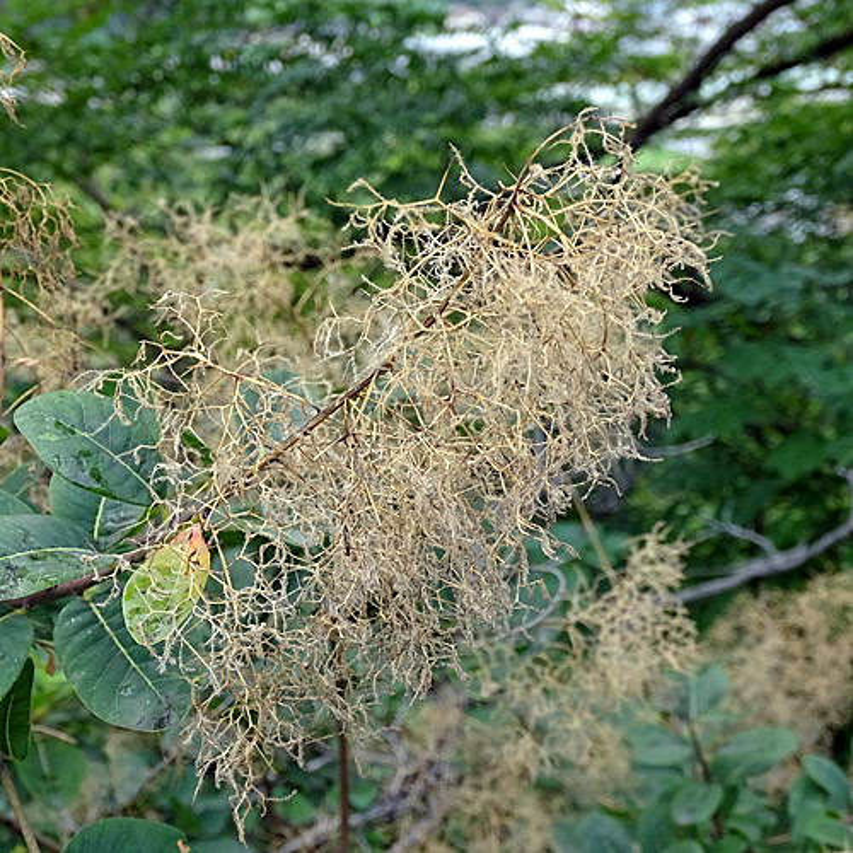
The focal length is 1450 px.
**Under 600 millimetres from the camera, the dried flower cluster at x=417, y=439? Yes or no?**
Yes.

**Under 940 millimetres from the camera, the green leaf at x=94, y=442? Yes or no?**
Yes.

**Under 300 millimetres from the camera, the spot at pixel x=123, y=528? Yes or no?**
No.

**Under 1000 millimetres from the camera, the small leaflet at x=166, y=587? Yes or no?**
Yes.

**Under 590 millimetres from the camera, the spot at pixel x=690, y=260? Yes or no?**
Yes.

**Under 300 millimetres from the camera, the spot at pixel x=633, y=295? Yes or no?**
No.

